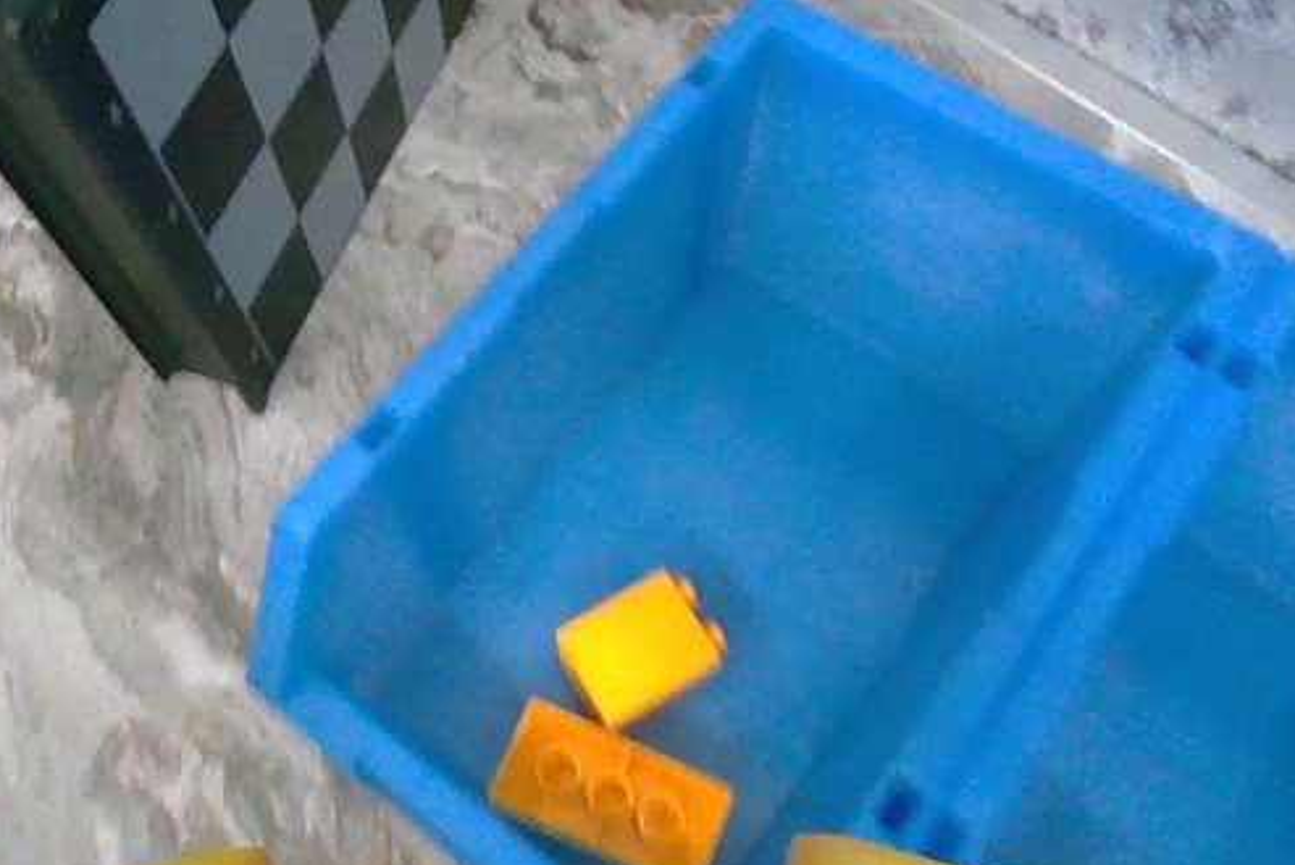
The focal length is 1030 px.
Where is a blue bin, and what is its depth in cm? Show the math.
Pixel: (321, 569)
Opposite edges: (453, 323), (1025, 687)
Size in the image = √((1025 - 453)² + (687 - 323)²) = 678 px
Actual size ≈ 15.3 cm
Depth = focal length · actual size / size in the image = 1030 · 15.3 / 678 = 23.2 cm
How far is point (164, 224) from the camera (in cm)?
28.4
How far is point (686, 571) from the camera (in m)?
0.340
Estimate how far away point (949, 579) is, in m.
0.326
